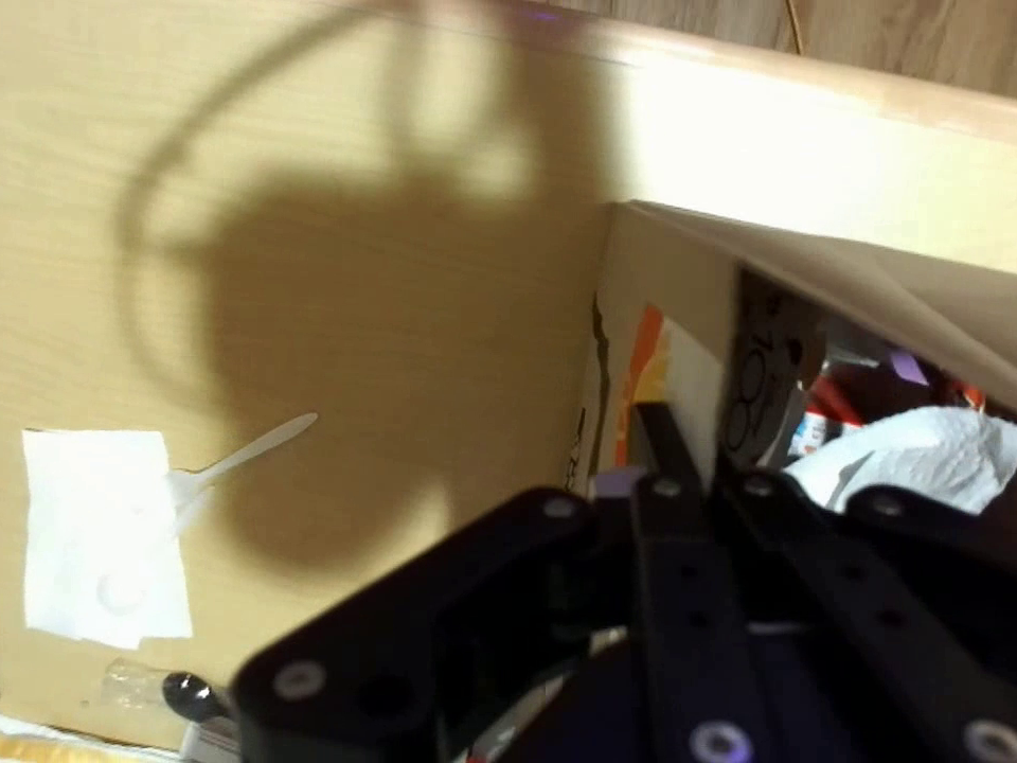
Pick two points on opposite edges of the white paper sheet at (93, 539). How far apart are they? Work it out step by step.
Physical size ~ 11.0 cm
Edges: (27, 540), (172, 539)
Size in the image = sqrt((172 - 27)**2 + (540 - 539)**2) = 145 px
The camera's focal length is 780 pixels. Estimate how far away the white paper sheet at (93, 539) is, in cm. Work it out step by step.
Distance from the camera = focal length * physical size / size in the image = 780 * 11.0 / 145 = 59.2 cm
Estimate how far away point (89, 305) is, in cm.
52.2
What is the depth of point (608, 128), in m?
0.474
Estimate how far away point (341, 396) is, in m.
0.534
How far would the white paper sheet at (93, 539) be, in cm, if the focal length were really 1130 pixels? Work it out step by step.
Distance from the camera = focal length * physical size / size in the image = 1130 * 11.0 / 145 = 85.7 cm
